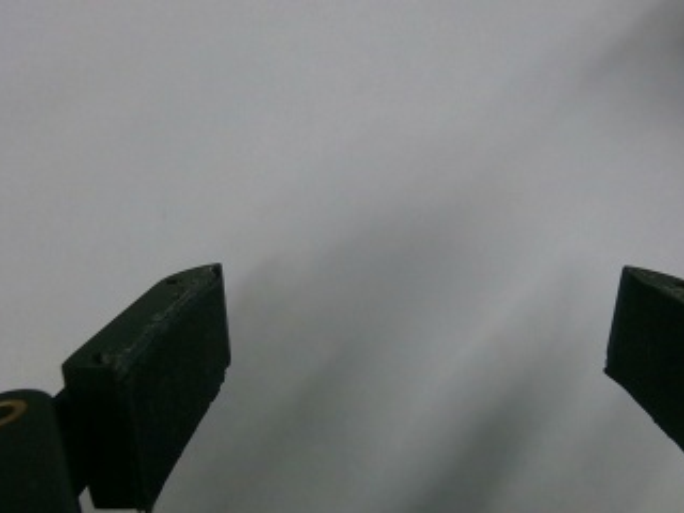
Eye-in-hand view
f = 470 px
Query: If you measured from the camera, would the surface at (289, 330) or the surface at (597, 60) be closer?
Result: the surface at (289, 330)
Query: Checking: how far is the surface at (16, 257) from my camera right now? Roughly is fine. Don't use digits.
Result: fifteen centimetres
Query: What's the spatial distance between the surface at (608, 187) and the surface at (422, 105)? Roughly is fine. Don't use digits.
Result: seven centimetres
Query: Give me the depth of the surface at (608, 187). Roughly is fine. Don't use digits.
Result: fifteen centimetres
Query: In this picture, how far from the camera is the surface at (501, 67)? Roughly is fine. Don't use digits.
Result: seventeen centimetres
